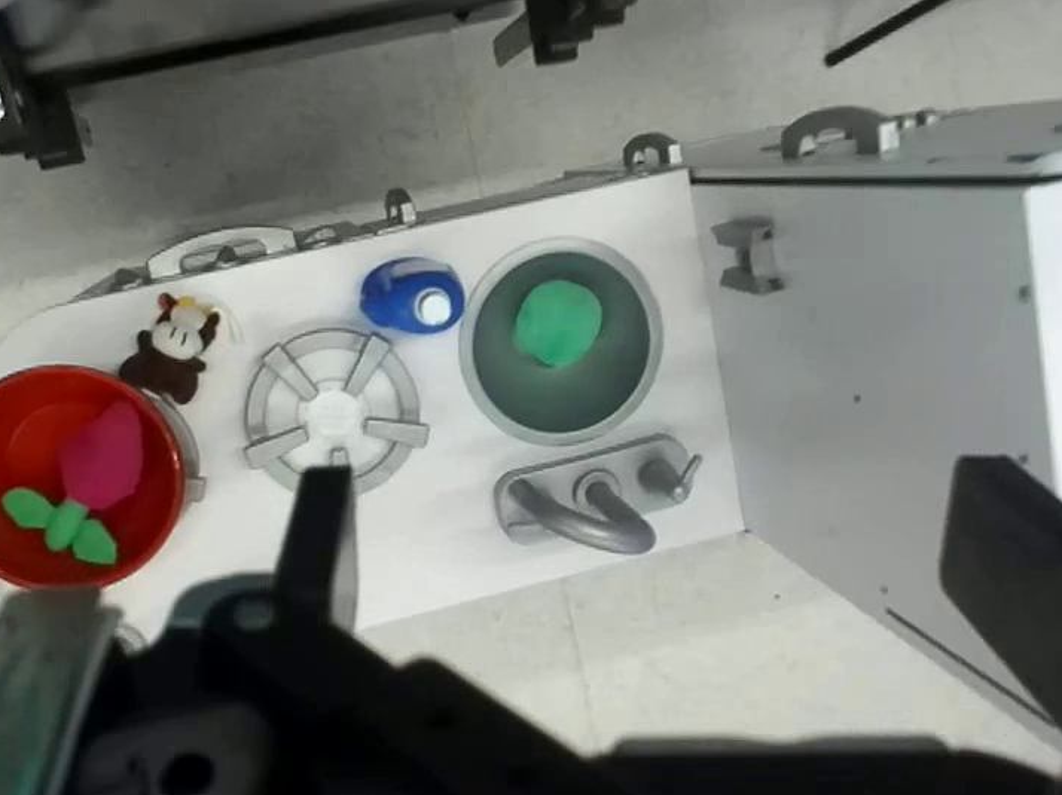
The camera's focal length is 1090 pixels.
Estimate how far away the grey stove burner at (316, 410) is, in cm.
81.4
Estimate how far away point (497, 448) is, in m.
0.844
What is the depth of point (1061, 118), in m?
0.616
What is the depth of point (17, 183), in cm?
118.3
